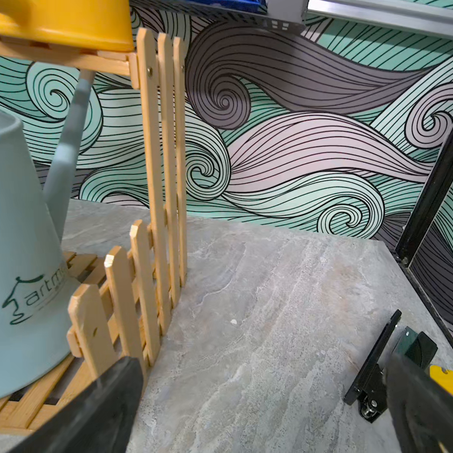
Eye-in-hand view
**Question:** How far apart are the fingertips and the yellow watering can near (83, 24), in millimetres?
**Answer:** The fingertips are 215 mm from the yellow watering can near (83, 24).

